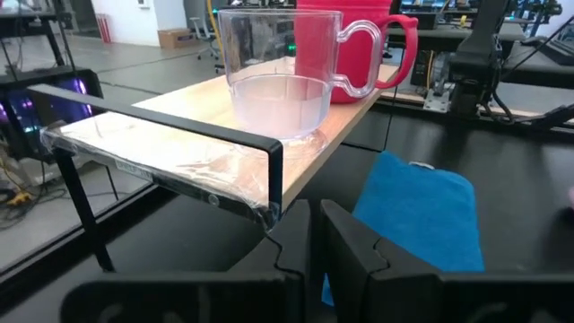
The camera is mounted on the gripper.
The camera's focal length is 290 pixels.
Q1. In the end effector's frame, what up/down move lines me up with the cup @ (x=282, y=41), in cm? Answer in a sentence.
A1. The TCP, moving up or down in the gripper frame to center on the cup @ (x=282, y=41), needs to go 6.4 cm up.

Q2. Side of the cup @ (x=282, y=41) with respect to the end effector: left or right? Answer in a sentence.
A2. With respect to the fingers, the cup @ (x=282, y=41) is located on the left.

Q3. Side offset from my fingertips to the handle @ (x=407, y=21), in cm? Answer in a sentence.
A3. To line the gripper up with the handle @ (x=407, y=21), it needs to move 8.1 cm right.

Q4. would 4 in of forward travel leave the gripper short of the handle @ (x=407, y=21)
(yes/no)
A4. yes

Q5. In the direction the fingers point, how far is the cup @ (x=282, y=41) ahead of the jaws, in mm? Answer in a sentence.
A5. The approach-axis offset between the TCP and the cup @ (x=282, y=41) is 65 mm.

